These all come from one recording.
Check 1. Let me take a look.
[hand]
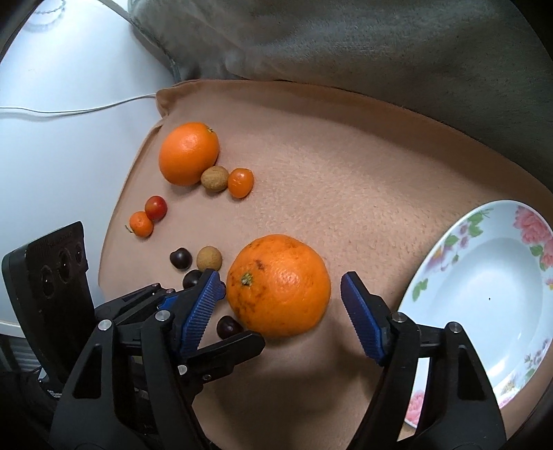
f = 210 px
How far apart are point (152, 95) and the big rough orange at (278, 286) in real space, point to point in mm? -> About 349 millimetres
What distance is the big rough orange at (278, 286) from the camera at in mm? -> About 113 millimetres
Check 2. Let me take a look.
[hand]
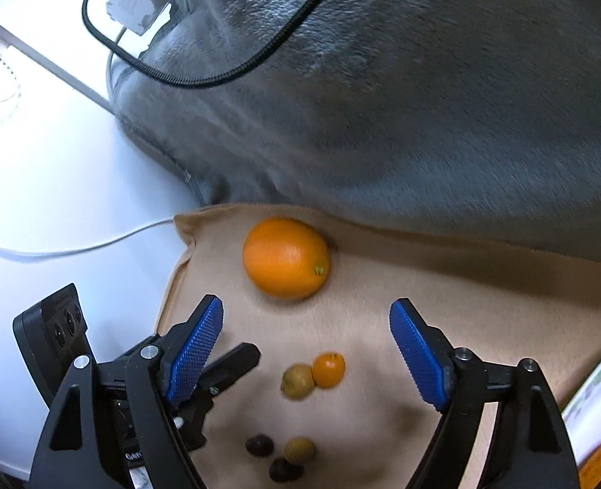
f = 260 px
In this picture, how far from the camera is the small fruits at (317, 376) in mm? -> About 161 millimetres
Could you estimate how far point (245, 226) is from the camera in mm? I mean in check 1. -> About 187 millimetres
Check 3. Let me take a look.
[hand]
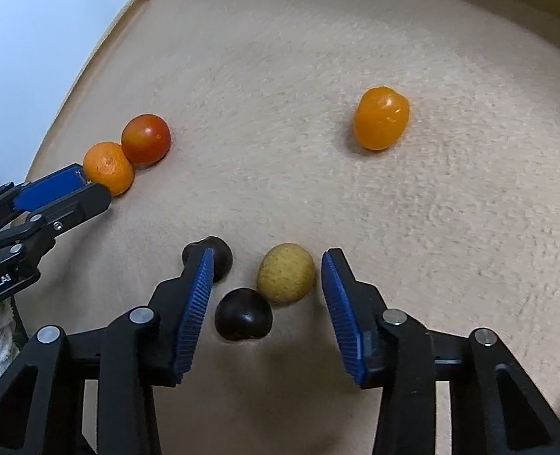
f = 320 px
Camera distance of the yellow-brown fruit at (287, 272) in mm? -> About 127 millimetres
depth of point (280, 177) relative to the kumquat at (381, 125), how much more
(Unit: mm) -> About 31 millimetres
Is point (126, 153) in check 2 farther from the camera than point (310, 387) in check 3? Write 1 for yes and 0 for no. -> 1
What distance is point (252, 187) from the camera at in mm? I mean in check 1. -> About 190 millimetres
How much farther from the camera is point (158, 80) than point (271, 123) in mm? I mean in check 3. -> About 35 millimetres
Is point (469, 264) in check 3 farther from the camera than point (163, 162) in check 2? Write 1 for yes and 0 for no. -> 0
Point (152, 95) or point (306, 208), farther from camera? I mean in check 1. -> Point (152, 95)
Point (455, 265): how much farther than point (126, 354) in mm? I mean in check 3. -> About 50 millimetres
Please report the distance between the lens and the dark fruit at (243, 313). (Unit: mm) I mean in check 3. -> About 131 millimetres
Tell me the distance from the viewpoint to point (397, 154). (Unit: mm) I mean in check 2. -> About 93 millimetres
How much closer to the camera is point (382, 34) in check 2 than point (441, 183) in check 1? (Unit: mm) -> 72 millimetres
